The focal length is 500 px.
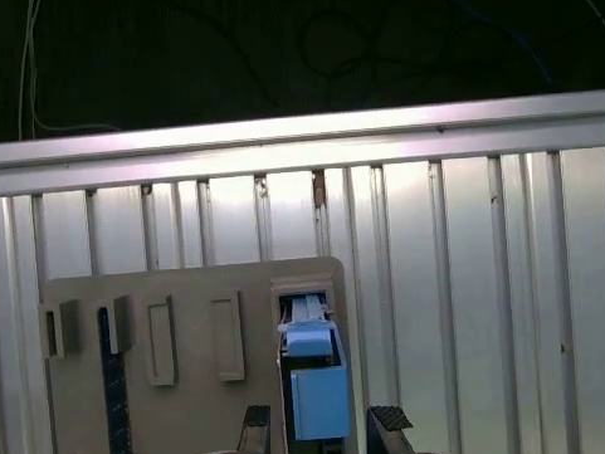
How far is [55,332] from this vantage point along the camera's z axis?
319 mm

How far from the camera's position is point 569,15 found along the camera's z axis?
3.839ft

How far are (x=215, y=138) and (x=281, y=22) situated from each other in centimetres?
93.5

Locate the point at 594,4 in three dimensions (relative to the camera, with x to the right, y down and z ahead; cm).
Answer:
(67.5, -51.5, 117.0)

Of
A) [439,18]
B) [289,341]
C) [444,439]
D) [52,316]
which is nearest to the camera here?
[289,341]

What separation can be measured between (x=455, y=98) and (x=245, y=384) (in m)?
1.01

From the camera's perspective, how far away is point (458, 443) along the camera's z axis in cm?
34.1

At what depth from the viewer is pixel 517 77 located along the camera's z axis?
1172 mm

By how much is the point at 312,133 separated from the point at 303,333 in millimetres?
189

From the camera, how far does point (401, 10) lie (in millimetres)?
1172

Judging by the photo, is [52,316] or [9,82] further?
[9,82]

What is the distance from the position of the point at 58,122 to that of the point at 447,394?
1156 mm

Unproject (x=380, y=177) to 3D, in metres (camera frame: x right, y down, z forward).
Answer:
(0.054, -0.034, 0.347)

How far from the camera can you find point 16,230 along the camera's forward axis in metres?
0.35

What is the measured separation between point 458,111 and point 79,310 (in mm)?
291

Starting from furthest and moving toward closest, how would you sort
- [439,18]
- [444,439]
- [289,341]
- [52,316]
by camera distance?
[439,18]
[444,439]
[52,316]
[289,341]

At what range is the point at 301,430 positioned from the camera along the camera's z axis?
183 millimetres

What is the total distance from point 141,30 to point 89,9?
14.0 centimetres

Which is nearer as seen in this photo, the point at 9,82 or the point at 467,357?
the point at 467,357

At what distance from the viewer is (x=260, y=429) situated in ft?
0.45

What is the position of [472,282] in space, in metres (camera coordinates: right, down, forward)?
(0.116, 0.038, 0.342)

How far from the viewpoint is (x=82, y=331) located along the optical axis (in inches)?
13.19
